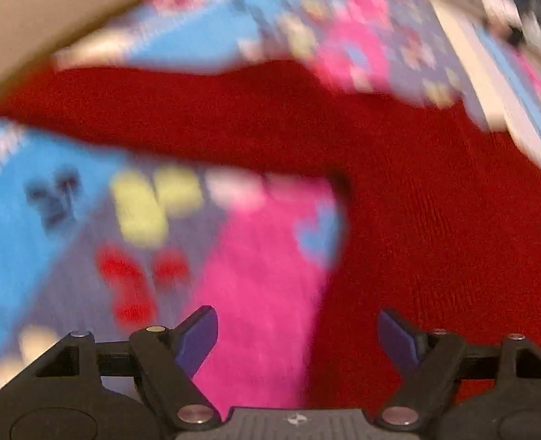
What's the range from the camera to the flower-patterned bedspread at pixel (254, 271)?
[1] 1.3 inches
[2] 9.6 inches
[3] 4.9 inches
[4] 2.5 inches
2
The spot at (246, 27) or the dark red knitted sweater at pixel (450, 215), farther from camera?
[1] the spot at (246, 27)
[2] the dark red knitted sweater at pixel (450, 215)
1
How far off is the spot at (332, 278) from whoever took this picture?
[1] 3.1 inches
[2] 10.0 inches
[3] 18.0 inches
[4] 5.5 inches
2
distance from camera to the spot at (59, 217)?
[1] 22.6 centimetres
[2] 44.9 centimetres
1
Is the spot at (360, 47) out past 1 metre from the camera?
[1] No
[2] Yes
1
